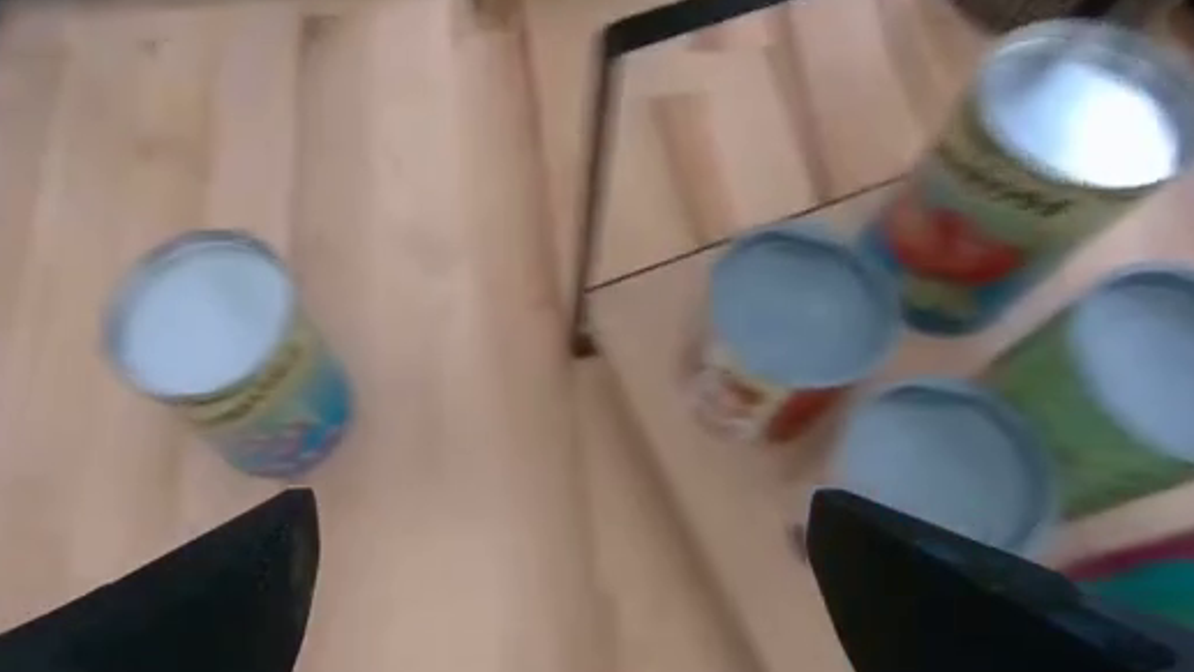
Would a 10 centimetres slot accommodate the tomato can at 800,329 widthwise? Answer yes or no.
Yes.
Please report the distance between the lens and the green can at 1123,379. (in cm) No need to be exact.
Roughly 22 centimetres.
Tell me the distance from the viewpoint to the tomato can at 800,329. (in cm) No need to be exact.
Roughly 26 centimetres.
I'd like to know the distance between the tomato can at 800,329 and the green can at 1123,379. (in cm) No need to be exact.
Roughly 9 centimetres.
